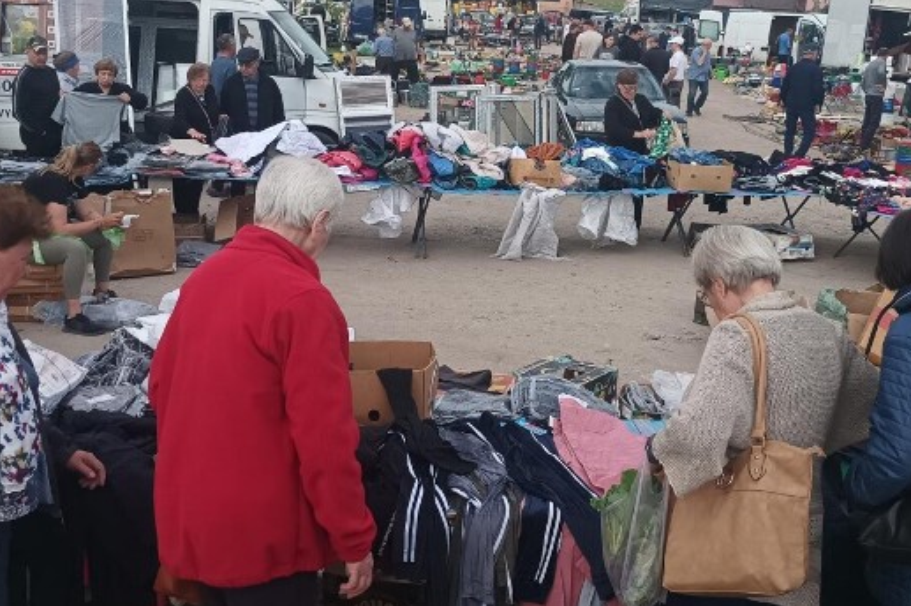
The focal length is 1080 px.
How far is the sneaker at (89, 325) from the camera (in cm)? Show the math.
Opposite edges: (63, 325), (109, 330)
True size across the line of sight ≈ 30.1 cm
Size in the image = sqrt((109 - 63)^2 + (330 - 325)^2) = 46 px
Distance = focal length * true size / size in the image = 1080 * 30.1 / 46 = 706.7 cm
